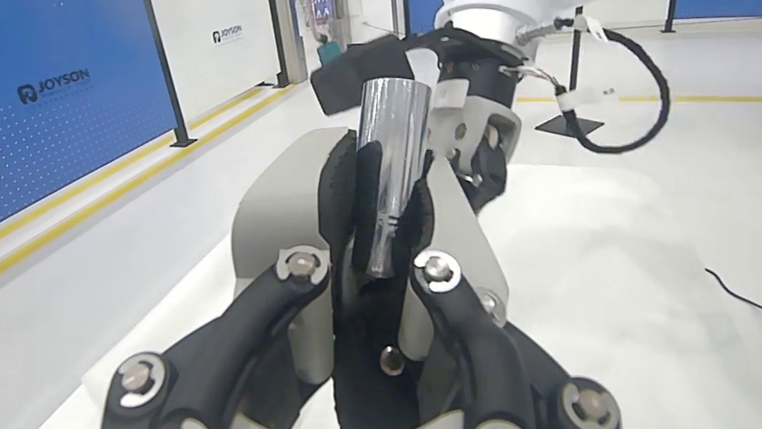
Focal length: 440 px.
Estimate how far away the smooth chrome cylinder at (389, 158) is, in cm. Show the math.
Actual span ≈ 5.2 cm
Edges: (379, 277), (397, 78)
Span in pixels = √((397 - 379)² + (277 - 78)²) = 200 px
Distance from the camera = focal length · actual span / span in pixels = 440 · 5.2 / 200 = 11.4 cm
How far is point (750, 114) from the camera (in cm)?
234.8
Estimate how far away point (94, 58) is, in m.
2.32
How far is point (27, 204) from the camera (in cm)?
205.1
